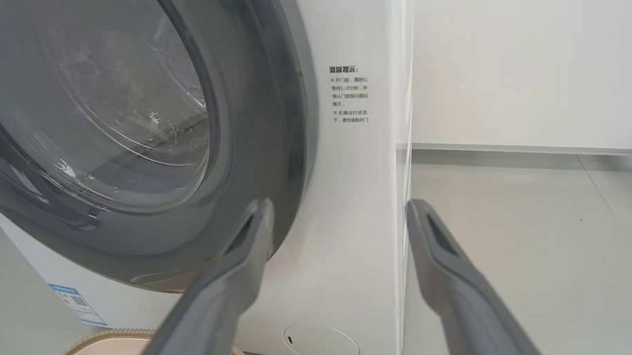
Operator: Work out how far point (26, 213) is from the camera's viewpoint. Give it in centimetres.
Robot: It's roughly 40.0 cm from the lens.
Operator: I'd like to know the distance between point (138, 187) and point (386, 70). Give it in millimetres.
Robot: About 315 mm apart.
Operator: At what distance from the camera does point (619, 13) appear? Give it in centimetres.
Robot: Roughly 63.2 cm.
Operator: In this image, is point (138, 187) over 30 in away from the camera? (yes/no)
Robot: No.
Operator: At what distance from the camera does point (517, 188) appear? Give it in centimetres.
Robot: Close to 81.9 cm.
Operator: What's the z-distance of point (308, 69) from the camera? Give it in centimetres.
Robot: Somewhere near 23.7 cm.
